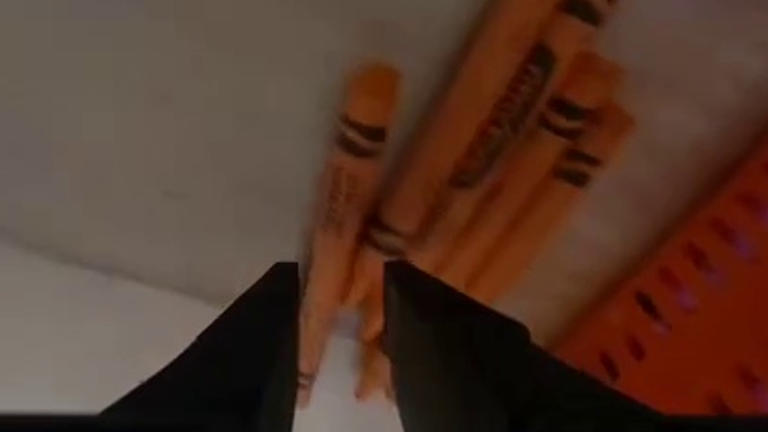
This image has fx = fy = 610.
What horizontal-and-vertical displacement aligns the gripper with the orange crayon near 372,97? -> It needs 0.3 centimetres to the right and 3.4 centimetres up.
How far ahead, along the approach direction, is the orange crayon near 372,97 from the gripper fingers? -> I'd say 0.7 centimetres.
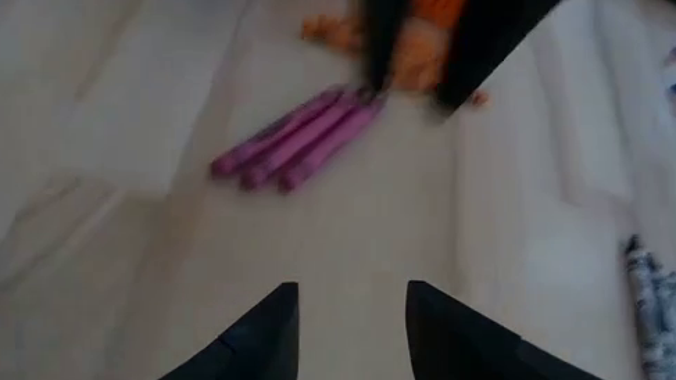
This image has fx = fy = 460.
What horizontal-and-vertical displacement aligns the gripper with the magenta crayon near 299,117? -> It needs 1.5 centimetres to the left and 2.7 centimetres up.
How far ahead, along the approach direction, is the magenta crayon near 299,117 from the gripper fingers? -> I'd say 12.6 centimetres.
